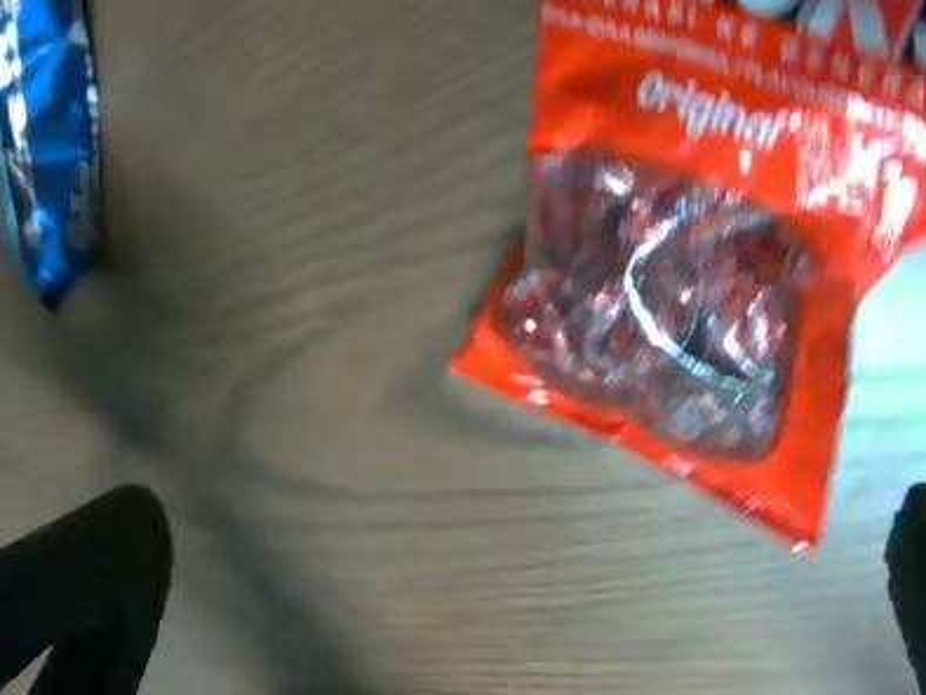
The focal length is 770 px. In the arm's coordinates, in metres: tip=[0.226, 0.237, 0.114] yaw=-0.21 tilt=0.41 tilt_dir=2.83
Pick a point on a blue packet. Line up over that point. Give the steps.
Blue packet: pixel (34, 85)
Spot straight below the gripper: (685, 279)
Gap right in the image ≈ -0.225 m
Gap up in the image ≈ 0.029 m
Image right, in the arm's axes = (cos(yaw), sin(yaw)) = (cos(-0.21), sin(-0.21)) = (0.978, -0.208)
Image up, in the arm's axes = (-sin(yaw), cos(yaw)) = (0.208, 0.978)
Move = gap right × image right + gap up × image up = -0.225 × (0.978, -0.208) + 0.029 × (0.208, 0.978) = (-0.214, 0.075) m
New position = tip + move = (0.226, 0.237) + (-0.214, 0.075) = (0.012, 0.312) m
Distance to move = √((-0.214)² + 0.075²) = 0.227 m
Lined up before the move (within 0.02 m)? 0.227 ≥ 0.02, so no
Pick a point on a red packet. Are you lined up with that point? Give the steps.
Red packet: pixel (715, 203)
Spot straight below the gripper: (685, 279)
Gap right in the image ≈ 0.005 m
Gap up in the image ≈ 0.019 m
Image right, in the arm's axes = (cos(yaw), sin(yaw)) = (cos(-0.21), sin(-0.21)) = (0.978, -0.208)
Image up, in the arm's axes = (-sin(yaw), cos(yaw)) = (0.208, 0.978)
Move = gap right × image right + gap up × image up = 0.005 × (0.978, -0.208) + 0.019 × (0.208, 0.978) = (0.009, 0.018) m
New position = tip + move = (0.226, 0.237) + (0.009, 0.018) = (0.235, 0.255) m
Distance to move = √(0.009² + 0.018²) = 0.02012 m
Lined up (within 0.02 m)? 0.02012 ≥ 0.02, so no
